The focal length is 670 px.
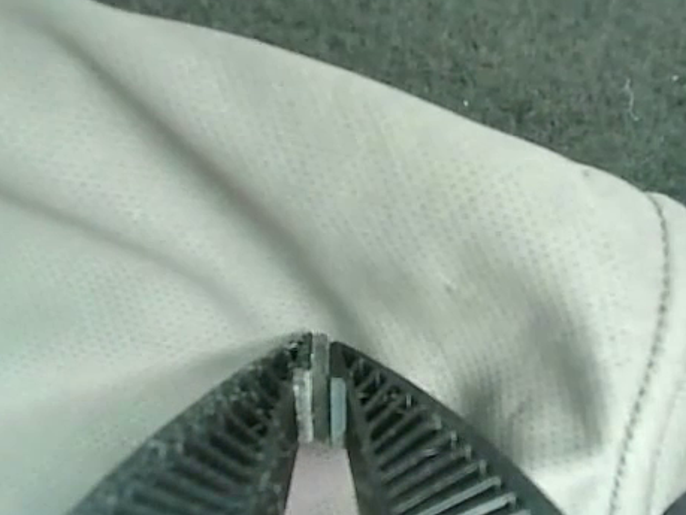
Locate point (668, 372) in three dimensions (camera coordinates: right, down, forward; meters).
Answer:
(0.058, 0.021, 0.118)

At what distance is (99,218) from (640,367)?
0.334 feet

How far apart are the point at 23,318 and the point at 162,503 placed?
0.058 m

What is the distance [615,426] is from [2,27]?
0.129m

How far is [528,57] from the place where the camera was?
12.3 cm

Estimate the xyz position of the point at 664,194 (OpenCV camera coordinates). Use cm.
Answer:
(6.2, -1.2, 12.7)

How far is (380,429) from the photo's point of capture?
0.346ft

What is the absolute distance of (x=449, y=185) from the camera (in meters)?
0.118

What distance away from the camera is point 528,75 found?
12.4cm

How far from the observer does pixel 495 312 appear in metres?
0.124

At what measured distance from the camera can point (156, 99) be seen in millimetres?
122

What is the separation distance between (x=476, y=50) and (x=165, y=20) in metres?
0.057

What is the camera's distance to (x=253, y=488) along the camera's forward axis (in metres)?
0.094

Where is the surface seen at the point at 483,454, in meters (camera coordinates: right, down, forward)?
(0.021, 0.029, 0.098)

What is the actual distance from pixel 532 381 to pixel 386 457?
39 mm

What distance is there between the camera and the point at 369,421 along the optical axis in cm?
10.8

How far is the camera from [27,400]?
133 millimetres
